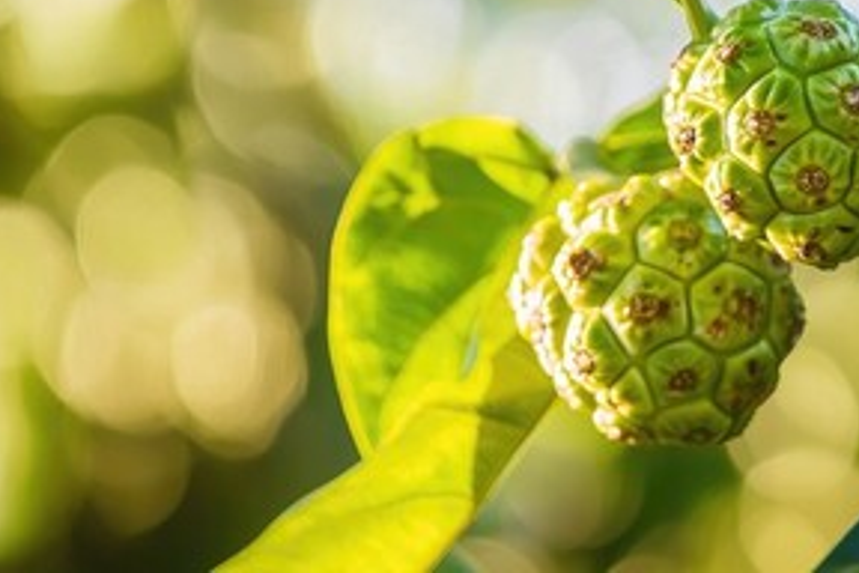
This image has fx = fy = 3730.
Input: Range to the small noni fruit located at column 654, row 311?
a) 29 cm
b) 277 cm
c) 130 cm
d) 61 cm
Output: d
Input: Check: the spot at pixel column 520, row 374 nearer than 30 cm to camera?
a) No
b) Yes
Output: a
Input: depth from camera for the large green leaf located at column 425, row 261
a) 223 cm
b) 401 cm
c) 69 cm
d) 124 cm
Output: c
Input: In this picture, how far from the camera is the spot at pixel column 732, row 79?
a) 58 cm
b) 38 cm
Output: a
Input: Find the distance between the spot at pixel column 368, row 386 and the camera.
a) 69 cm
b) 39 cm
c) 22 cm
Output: a
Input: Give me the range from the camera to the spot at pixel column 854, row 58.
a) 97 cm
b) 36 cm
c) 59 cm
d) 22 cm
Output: c
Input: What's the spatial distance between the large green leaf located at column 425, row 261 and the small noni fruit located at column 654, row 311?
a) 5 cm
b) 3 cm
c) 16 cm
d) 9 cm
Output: d
